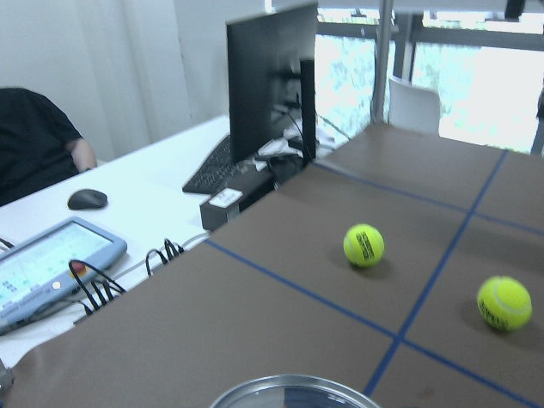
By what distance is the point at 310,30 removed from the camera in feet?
3.917

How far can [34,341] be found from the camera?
699 mm

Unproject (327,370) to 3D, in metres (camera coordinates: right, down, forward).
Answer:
(0.072, 0.219, 0.523)

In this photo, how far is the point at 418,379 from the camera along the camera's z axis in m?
0.508

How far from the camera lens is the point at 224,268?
2.308 ft

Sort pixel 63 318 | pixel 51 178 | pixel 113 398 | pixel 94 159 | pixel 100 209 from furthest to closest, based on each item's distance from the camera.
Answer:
pixel 94 159 → pixel 51 178 → pixel 100 209 → pixel 63 318 → pixel 113 398

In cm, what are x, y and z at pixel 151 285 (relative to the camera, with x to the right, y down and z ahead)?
(-20.2, 13.7, 66.9)

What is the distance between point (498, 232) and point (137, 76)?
2.180 m

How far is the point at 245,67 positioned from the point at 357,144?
0.417 m

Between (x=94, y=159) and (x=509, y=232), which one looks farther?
(x=94, y=159)

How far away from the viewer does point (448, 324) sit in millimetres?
585

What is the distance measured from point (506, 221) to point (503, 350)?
35.4 cm

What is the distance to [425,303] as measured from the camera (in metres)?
0.621

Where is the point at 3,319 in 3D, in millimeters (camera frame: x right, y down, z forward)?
(-481, 207, 711)

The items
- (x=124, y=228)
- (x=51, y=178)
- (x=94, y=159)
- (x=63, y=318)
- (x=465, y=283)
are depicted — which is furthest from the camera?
(x=94, y=159)

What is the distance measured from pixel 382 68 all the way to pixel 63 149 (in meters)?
1.214

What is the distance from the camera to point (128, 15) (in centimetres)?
219.9

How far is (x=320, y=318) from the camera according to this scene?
1.969 feet

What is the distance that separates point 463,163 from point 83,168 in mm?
1322

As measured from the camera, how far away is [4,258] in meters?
0.864

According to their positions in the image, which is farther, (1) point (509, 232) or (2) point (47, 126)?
(2) point (47, 126)

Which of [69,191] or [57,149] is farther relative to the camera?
[57,149]

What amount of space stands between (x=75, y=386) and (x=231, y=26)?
2.312 feet
